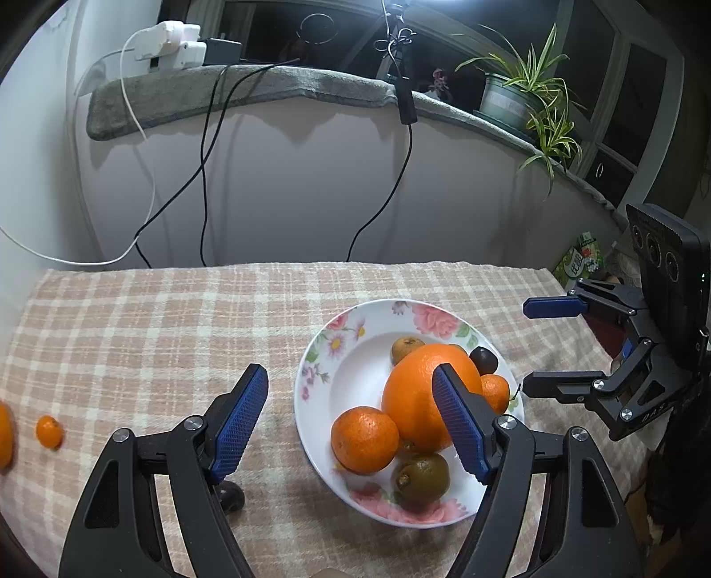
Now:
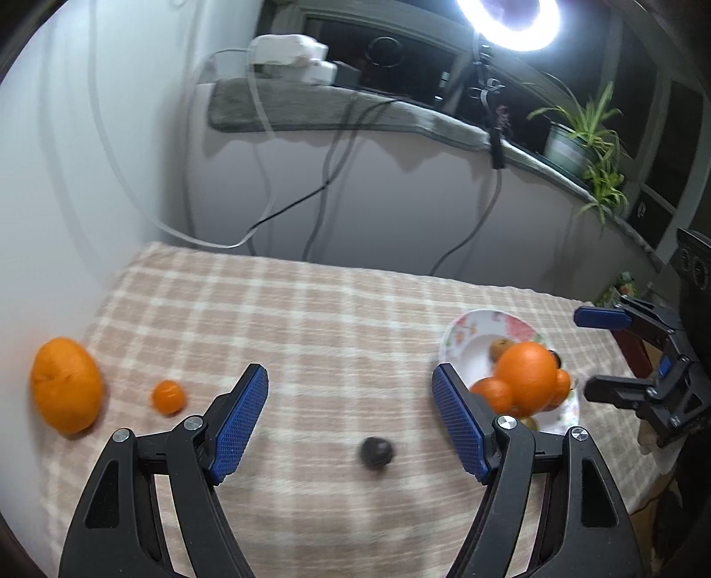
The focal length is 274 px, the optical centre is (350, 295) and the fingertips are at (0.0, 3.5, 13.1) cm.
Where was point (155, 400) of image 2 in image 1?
[38, 436]
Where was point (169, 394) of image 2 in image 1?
[47, 429]
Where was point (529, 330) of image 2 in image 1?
[450, 320]
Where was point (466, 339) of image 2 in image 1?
[351, 342]
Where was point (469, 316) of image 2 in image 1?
[353, 312]
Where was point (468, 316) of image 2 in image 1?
[353, 312]
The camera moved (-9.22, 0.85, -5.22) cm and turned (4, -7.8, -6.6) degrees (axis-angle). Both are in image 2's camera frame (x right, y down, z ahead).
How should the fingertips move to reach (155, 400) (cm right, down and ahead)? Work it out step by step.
In image 1: (38, 436)
Lens distortion: too large to triangulate
Depth ~ 14.8 cm
Right of the camera ~ -13.9 cm
Down from the camera ~ 7.5 cm
Offset = (right, down, depth) - fingertips = (-13.9, 7.5, 14.8) - (0.0, 3.5, 13.1) = (-13.9, 4.0, 1.7) cm
Is that point where the fingertips would close? no
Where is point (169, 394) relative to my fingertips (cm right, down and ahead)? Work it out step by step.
In image 1: (47, 429)
Lens distortion: too large to triangulate
Depth ~ 15.4 cm
Right of the camera ~ -12.8 cm
Down from the camera ~ 7.0 cm
Offset = (right, down, depth) - fingertips = (-12.8, 7.0, 15.4) - (0.0, 3.5, 13.1) = (-12.8, 3.5, 2.3) cm
Is that point where the fingertips would close? no
